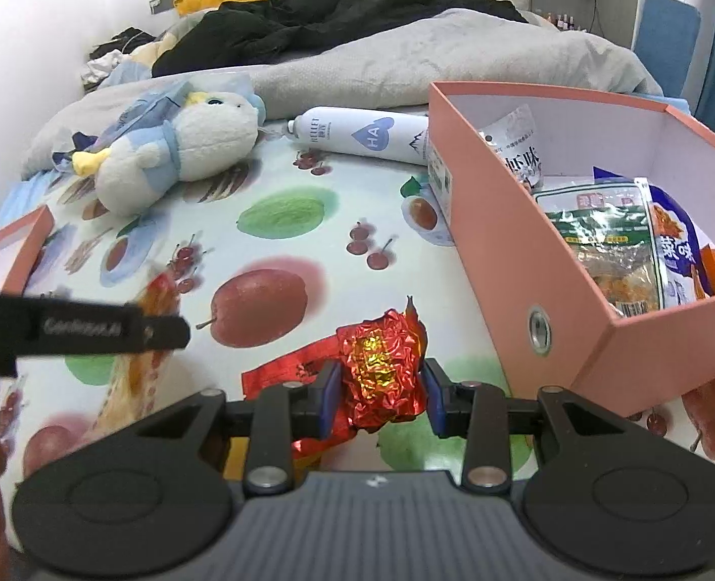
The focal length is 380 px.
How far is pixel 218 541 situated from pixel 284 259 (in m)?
0.29

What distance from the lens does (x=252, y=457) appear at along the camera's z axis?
0.208 feet

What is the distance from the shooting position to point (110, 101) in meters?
0.56

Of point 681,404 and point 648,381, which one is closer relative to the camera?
point 648,381

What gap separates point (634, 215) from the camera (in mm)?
222

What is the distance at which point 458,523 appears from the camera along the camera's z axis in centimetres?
4.6

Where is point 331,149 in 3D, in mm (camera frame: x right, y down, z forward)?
(-34, -176, 446)

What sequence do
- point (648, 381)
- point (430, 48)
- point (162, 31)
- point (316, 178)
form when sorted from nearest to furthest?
1. point (648, 381)
2. point (316, 178)
3. point (430, 48)
4. point (162, 31)

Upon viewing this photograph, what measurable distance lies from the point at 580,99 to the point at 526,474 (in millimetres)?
380

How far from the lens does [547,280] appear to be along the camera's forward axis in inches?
6.02

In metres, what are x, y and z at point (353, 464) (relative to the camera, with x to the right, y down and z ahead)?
(-0.003, 0.100, 0.198)

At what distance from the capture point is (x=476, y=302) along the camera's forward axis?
0.28m

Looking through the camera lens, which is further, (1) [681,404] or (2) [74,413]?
(2) [74,413]

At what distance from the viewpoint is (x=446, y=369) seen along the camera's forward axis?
238 millimetres

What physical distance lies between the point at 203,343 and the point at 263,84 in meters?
0.42

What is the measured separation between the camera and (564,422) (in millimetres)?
69

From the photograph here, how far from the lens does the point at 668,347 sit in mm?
122

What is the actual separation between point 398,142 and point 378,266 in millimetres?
172

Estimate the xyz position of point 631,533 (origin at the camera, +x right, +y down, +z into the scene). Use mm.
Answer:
(39, 36, 35)

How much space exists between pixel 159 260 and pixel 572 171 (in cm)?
47.8

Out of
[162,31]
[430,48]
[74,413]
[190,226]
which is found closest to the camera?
[74,413]

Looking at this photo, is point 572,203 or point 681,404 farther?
point 572,203

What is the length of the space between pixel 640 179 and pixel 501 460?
0.923 ft
